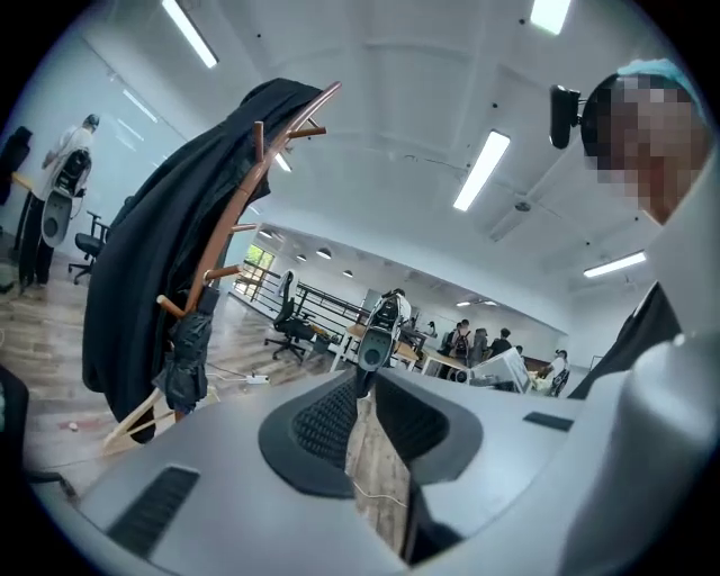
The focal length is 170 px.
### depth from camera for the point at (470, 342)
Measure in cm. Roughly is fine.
About 373cm from the camera.

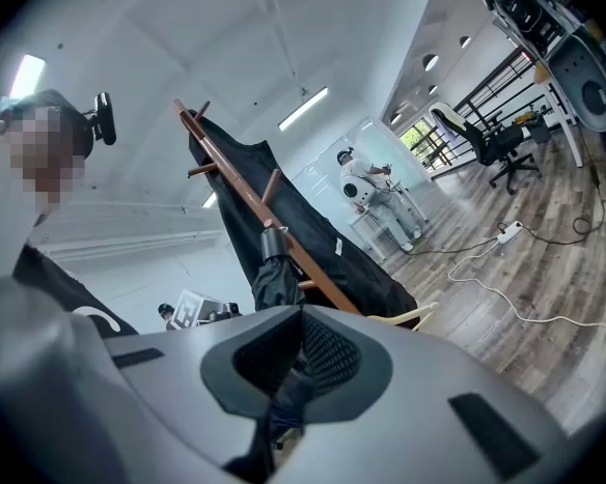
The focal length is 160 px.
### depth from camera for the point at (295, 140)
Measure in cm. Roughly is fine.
About 380cm from the camera.

